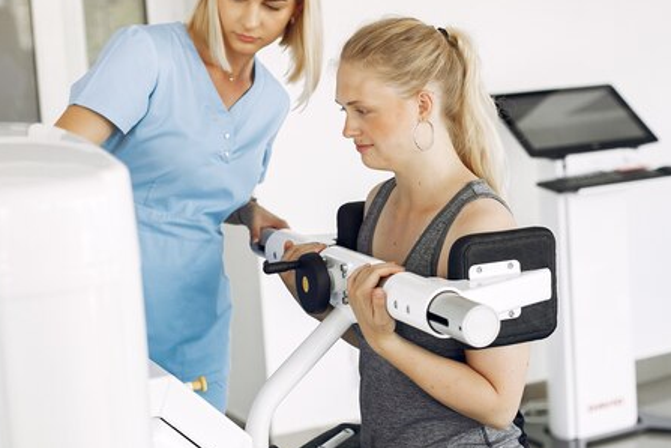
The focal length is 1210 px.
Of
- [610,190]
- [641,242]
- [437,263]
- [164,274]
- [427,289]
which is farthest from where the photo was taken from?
[641,242]

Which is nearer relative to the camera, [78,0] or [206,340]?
[206,340]

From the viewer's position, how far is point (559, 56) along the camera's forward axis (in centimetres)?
443

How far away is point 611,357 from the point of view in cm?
398

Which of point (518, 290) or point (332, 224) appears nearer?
point (518, 290)

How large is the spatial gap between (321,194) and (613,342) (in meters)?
1.08

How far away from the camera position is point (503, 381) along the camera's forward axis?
5.49ft

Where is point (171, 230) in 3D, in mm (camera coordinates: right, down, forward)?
(-292, 12, 2186)

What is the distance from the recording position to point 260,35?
2.14 metres

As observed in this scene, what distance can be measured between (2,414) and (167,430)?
0.37m

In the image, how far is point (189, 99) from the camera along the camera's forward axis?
2.15 m

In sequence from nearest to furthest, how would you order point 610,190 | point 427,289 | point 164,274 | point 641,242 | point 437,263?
point 427,289 < point 437,263 < point 164,274 < point 610,190 < point 641,242

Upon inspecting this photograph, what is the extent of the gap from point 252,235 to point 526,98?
217 centimetres

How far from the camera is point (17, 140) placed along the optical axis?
2.96 feet

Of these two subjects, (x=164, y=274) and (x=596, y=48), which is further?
(x=596, y=48)

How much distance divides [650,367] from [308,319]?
1531mm

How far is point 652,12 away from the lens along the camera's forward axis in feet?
15.1

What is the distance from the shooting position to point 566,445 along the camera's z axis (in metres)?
3.93

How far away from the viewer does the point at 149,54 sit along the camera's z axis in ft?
6.82

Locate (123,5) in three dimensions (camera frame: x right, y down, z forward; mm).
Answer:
(-710, -733, 4114)

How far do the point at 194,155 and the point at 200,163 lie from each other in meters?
0.02

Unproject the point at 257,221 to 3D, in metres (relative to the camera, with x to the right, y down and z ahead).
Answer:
(-0.14, 0.00, 2.20)

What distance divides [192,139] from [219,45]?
0.56 feet
